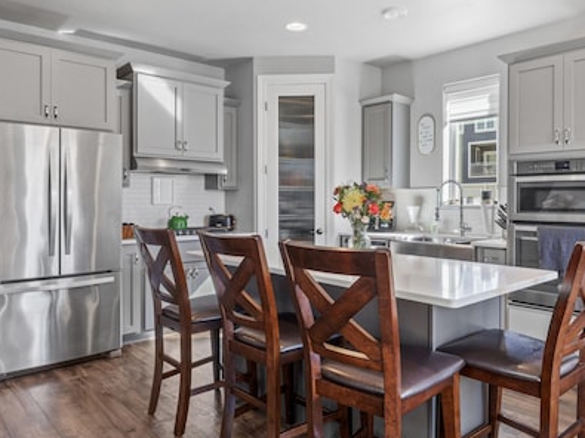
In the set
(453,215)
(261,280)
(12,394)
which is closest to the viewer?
(261,280)

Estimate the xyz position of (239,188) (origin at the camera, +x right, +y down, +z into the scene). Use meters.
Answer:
(-0.55, -0.32, 5.43)

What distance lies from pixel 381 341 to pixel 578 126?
250 centimetres

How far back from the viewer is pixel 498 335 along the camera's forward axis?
7.00 ft

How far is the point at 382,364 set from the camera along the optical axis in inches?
64.8

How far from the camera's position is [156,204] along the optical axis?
5.14 meters

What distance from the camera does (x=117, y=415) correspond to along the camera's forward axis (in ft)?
9.81

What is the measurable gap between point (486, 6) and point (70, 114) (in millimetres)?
3253

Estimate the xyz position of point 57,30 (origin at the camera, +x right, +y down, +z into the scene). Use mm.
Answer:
(-2004, -1619, 4461)

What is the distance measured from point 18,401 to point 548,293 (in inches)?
136

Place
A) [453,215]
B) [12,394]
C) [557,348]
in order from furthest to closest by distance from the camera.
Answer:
[453,215] → [12,394] → [557,348]

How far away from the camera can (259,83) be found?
17.1 ft

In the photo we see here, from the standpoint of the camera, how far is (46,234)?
3.75 metres

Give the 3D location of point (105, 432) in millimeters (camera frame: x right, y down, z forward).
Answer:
(-944, 1085, 2767)

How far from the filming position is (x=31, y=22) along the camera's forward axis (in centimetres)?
428

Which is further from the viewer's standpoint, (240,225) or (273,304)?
(240,225)

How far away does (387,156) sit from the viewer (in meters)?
5.11

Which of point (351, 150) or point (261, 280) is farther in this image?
point (351, 150)

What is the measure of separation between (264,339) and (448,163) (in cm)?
330

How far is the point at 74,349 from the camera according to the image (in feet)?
12.8

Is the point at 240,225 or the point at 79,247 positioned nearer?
the point at 79,247

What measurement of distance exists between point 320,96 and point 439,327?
3.52 meters

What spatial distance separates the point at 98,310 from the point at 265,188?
1.95 meters
